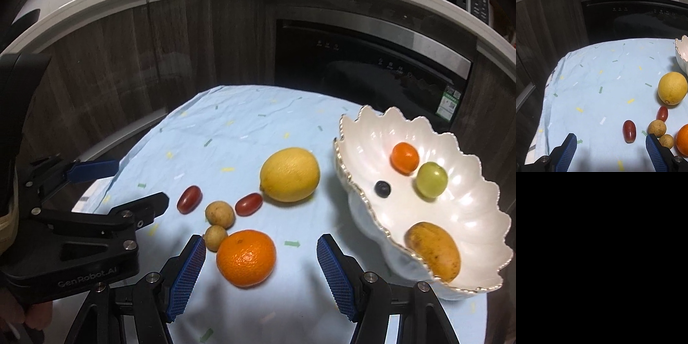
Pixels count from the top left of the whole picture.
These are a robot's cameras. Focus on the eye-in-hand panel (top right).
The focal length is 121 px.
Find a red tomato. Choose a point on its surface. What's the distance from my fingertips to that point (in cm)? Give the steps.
Where the fingertips would meet: at (610, 135), depth ≈ 13.1 cm
Red tomato: at (629, 131), depth ≈ 16.2 cm
Ahead = object depth - fingertip depth = 16.2 - 13.1 = 3.1 cm
Right of the fingertips ≈ 2.6 cm
Down from the fingertips ≈ 0.3 cm
Total distance = √(ahead² + right² + down²) = √(3.1² + 2.6² + 0.3²) = 4.1 cm
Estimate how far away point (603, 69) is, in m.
0.282
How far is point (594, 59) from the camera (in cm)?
31.9
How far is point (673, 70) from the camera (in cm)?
26.2
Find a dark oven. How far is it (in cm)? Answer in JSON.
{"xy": [642, 19], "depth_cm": 44.1}
